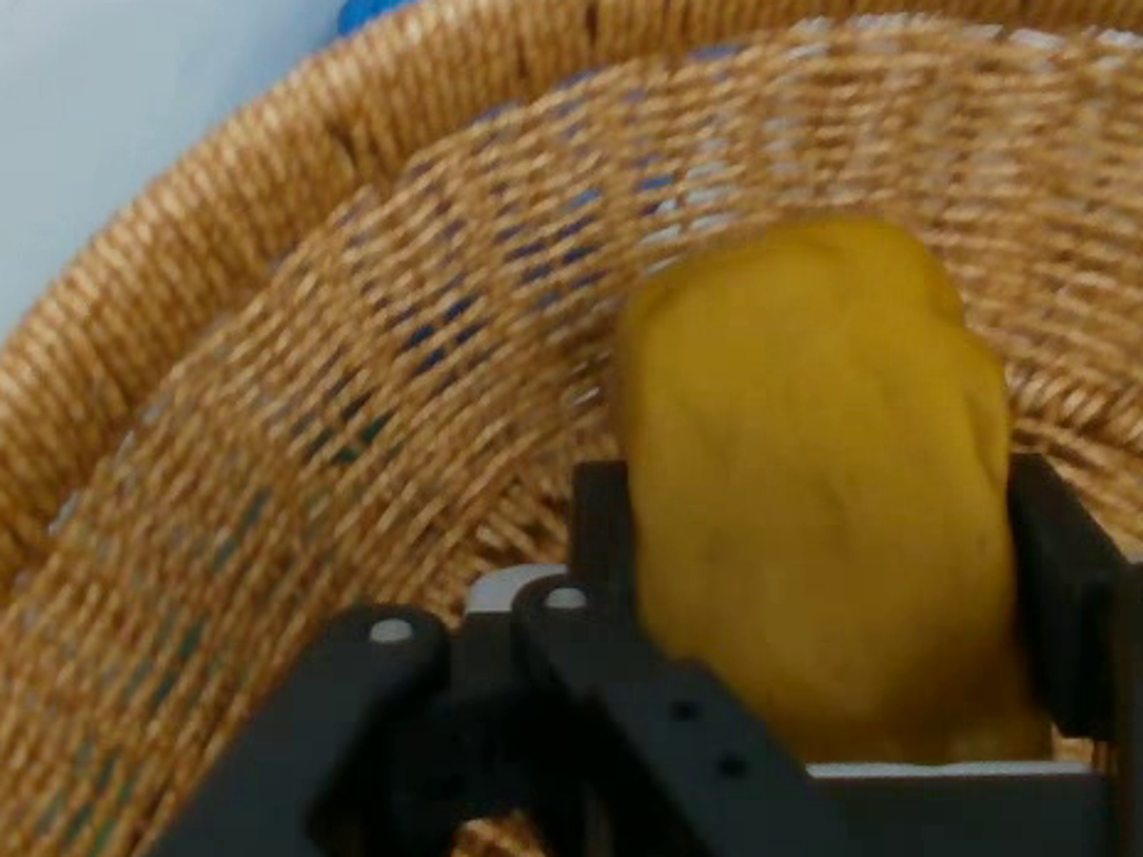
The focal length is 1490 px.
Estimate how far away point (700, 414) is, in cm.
17.7
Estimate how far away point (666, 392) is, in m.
0.179
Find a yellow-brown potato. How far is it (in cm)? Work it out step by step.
Position in the image: (816, 444)
Opposite edges: (636, 523), (1005, 475)
Size in the image = sqrt((1005 - 636)**2 + (523 - 475)**2) = 372 px
True size ~ 4.3 cm
Distance from the camera = focal length * true size / size in the image = 1490 * 4.3 / 372 = 17.2 cm
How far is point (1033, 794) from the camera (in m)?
0.115
